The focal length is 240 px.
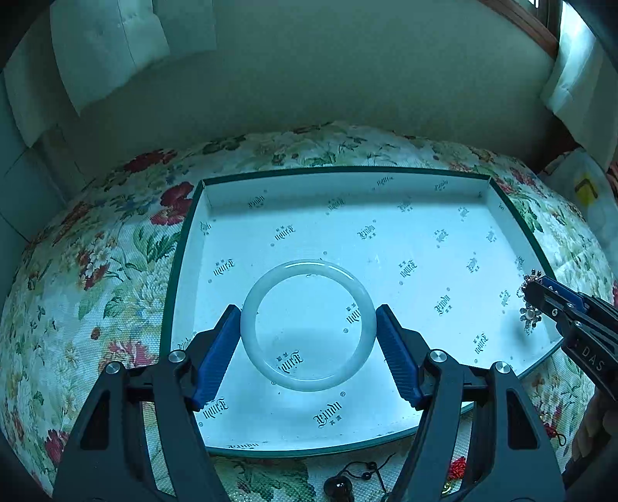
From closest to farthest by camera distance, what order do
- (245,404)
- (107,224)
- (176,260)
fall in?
(245,404) → (176,260) → (107,224)

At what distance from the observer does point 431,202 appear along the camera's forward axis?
23.4 centimetres

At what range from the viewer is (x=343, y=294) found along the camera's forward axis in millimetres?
171

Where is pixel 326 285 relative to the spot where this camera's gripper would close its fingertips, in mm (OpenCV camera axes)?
(14, -8, 44)

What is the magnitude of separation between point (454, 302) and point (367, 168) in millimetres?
143

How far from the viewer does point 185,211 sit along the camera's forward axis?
0.24 m

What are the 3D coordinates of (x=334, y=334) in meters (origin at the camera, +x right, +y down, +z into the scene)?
(0.018, 0.057, 0.153)

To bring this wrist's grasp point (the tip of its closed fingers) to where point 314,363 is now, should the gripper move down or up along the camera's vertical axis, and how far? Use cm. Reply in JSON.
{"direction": "down", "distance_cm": 3.9}

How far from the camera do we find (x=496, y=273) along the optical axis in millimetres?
179

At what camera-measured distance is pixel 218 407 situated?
0.393 ft

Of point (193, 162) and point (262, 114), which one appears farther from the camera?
point (262, 114)

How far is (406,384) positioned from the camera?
6.7cm

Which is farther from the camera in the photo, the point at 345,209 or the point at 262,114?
the point at 262,114

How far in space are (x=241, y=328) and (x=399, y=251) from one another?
144 mm

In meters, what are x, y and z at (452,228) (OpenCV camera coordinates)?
(0.148, -0.022, 0.212)

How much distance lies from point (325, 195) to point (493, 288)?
18.7cm

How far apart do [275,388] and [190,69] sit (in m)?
0.46

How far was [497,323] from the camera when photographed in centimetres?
15.0

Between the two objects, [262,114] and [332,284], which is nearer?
[332,284]

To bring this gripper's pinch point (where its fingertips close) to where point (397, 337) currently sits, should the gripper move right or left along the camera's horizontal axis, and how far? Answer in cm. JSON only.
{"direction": "right", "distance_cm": 3.5}

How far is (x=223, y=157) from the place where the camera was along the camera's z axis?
31.5 centimetres

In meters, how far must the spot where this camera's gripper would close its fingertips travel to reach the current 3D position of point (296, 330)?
0.03

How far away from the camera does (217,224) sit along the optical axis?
8.31 inches

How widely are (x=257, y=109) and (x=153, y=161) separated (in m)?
0.20

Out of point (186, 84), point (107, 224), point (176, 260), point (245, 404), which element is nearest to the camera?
point (245, 404)

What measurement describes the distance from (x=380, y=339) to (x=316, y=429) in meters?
0.07

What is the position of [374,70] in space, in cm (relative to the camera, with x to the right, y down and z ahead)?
(11.9, -32.3, 32.8)
